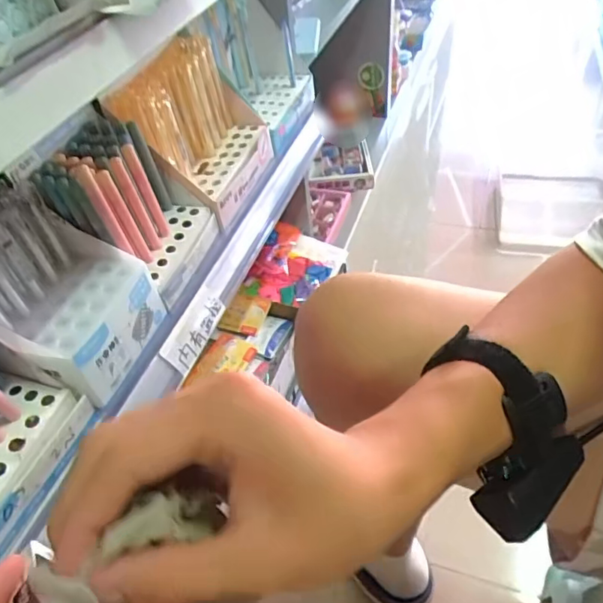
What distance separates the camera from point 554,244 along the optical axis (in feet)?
3.953

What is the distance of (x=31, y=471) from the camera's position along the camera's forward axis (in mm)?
360

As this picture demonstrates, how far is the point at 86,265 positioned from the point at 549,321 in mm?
366

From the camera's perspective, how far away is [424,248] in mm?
1281

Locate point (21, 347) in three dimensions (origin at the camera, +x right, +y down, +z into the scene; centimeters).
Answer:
(-20.2, 3.3, 37.6)

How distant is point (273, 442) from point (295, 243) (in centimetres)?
74.0

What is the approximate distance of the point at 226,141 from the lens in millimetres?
614

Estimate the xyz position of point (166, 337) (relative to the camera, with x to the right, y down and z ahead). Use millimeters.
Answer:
(-122, 32, 471)

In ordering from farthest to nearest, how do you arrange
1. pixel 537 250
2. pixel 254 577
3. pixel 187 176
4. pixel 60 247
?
pixel 537 250 > pixel 187 176 > pixel 60 247 > pixel 254 577

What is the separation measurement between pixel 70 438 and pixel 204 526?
0.216 metres

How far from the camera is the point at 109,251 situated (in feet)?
1.439

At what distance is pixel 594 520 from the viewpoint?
35.7 cm

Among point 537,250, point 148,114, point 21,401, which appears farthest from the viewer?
point 537,250

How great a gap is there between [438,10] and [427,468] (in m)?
2.394

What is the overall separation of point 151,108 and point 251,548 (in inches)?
16.55

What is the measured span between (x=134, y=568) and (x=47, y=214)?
0.326 m

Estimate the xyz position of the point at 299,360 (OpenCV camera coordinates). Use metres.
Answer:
(-0.001, 0.043, 0.384)

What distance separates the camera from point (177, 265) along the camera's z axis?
1.609ft

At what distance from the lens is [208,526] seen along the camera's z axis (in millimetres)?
214

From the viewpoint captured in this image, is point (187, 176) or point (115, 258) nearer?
point (115, 258)

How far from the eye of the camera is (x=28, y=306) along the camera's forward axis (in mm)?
419

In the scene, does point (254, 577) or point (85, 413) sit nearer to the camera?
point (254, 577)
